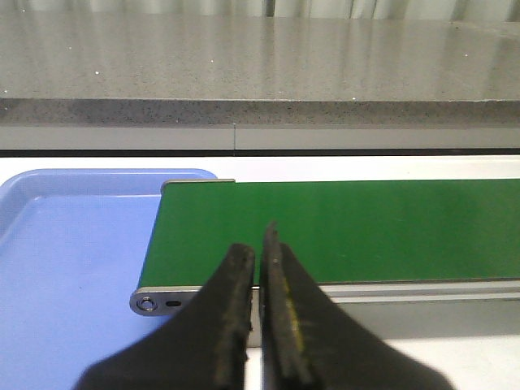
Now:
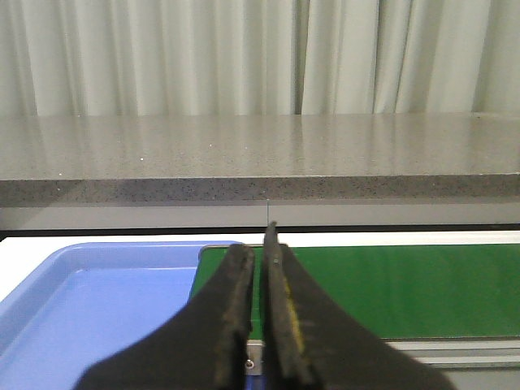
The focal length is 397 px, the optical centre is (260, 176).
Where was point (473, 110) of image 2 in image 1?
[452, 19]
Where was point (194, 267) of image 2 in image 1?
[157, 196]
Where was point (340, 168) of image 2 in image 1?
[309, 90]
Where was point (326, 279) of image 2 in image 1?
[287, 217]
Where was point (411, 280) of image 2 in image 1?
[369, 219]
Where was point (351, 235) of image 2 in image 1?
[317, 159]
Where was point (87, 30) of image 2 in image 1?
out of view
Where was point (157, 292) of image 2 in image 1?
[120, 222]
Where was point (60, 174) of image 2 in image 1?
[6, 91]
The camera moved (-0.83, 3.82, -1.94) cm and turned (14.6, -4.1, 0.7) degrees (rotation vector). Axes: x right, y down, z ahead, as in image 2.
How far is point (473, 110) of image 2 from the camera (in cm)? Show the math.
Match in image 1: (452, 19)
Lens distortion: small
Corrected for the turn = (452, 19) rotated by (-14.6, 4.1, -0.7) degrees = (473, 122)
Disparity in y = 122 - 110 = 12 px
Pixels from centre = 122 - 176 = -54 px
Depth = (focal length * move down - pixels from centre * move ahead) / disparity = (397 * 3.82 - (-54) * (-1.94)) / 12 = (1516.54 - 104.76) / 12 = 1411.78 / 12 = 117.6 cm
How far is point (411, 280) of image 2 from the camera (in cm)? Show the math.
Match in image 1: (369, 219)
Lens distortion: small
Corrected for the turn = (369, 219) rotated by (-14.6, 4.1, -0.7) degrees = (410, 327)
Disparity in y = 327 - 280 = 47 px
Pixels from centre = 327 - 176 = 151 px
Depth = (focal length * move down - pixels from centre * move ahead) / disparity = (397 * 3.82 - 151 * (-1.94)) / 47 = (1516.54 - (-292.94)) / 47 = 1809.48 / 47 = 38.5 cm
